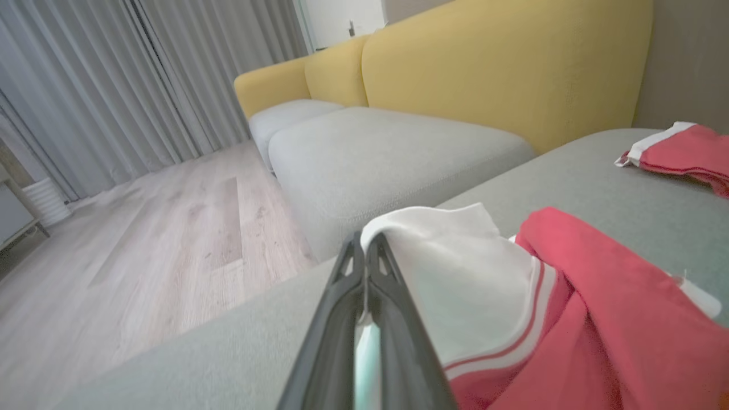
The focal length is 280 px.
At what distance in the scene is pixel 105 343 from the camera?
0.876m

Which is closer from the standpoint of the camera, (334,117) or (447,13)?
(447,13)

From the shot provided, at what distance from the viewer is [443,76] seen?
3.051ft

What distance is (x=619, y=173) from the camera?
383 mm

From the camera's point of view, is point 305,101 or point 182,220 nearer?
point 182,220

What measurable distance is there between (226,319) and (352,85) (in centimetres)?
152.0

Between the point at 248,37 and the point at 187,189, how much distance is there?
183.1 centimetres

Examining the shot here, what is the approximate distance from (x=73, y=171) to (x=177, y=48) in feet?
5.244

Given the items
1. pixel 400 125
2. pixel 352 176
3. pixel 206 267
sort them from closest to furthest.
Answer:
pixel 352 176 < pixel 400 125 < pixel 206 267

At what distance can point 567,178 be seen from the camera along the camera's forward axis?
408 millimetres

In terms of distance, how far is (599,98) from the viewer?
2.064 ft

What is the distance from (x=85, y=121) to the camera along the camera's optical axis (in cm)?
255.2

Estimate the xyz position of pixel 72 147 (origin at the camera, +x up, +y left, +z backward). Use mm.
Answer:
(684, 2844, -2567)

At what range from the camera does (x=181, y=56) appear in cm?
268.6

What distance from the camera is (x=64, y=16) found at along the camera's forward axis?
221.1cm

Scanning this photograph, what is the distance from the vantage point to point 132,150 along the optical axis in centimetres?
281.0

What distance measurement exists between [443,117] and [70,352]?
1.512m

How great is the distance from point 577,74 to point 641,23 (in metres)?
0.210

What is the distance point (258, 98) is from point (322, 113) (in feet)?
3.955

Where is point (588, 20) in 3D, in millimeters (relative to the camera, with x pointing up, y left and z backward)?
(407, -459, -544)

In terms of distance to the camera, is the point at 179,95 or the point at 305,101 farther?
the point at 179,95

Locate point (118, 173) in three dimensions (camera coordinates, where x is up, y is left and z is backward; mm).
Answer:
(465, 2567, -2814)

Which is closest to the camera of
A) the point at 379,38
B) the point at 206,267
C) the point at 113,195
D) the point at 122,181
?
the point at 206,267
